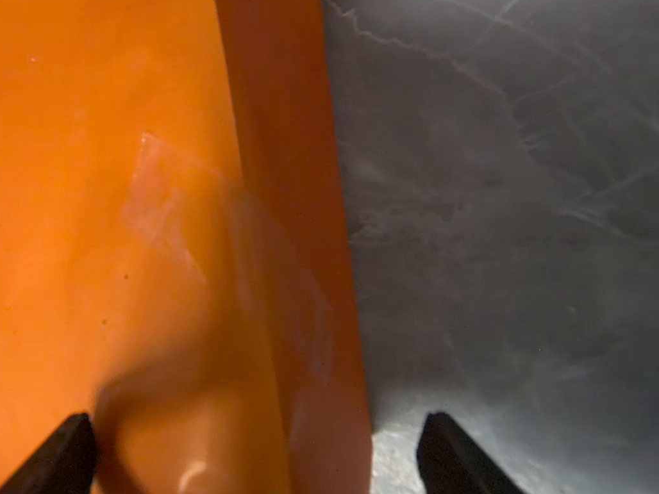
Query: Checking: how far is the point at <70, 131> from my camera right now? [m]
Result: 0.086 m
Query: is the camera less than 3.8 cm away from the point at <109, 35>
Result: no
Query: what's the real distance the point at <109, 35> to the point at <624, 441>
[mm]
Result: 156 mm
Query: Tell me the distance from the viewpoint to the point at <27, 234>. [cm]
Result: 9.2 cm
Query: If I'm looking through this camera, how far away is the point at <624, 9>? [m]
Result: 0.121 m
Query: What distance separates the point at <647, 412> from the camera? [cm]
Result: 12.8 cm
